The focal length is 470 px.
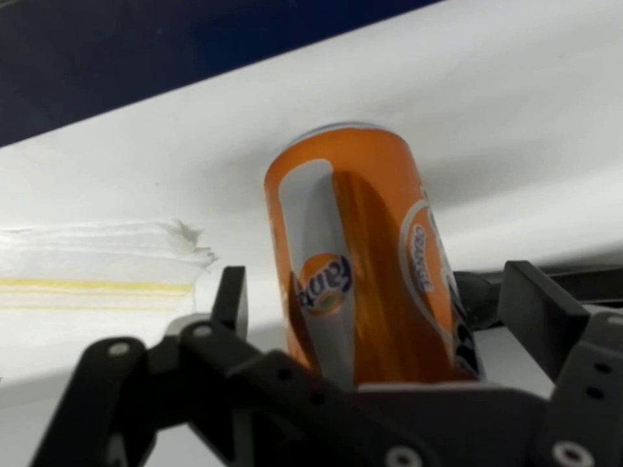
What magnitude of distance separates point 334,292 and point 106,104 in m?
0.087

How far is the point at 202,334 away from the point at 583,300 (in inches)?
13.03

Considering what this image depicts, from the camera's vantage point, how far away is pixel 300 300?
146 millimetres

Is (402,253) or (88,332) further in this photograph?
(88,332)

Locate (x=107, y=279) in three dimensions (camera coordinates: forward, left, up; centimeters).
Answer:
(23.1, 10.2, -2.3)

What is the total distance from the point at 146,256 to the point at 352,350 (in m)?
0.125

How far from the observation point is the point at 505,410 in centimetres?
9.0

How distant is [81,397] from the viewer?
8.9 cm

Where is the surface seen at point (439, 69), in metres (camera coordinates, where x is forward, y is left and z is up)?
(0.145, -0.038, 0.050)

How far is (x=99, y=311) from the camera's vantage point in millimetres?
267

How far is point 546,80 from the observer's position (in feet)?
0.522

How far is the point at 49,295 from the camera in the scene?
23.7 cm

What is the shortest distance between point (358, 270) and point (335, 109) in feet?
0.174

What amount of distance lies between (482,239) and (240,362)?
0.211m

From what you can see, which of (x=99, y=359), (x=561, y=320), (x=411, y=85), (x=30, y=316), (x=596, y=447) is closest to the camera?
(x=596, y=447)

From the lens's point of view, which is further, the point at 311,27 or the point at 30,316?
the point at 30,316

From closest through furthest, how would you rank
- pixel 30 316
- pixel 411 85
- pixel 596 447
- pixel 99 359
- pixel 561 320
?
pixel 596 447, pixel 99 359, pixel 561 320, pixel 411 85, pixel 30 316

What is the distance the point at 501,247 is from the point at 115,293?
22.6 cm

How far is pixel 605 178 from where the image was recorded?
232 millimetres

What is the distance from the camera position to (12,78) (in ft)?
0.507

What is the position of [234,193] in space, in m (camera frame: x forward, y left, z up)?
(0.186, 0.031, 0.016)

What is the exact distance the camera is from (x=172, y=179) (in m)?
0.171

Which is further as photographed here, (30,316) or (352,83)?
(30,316)
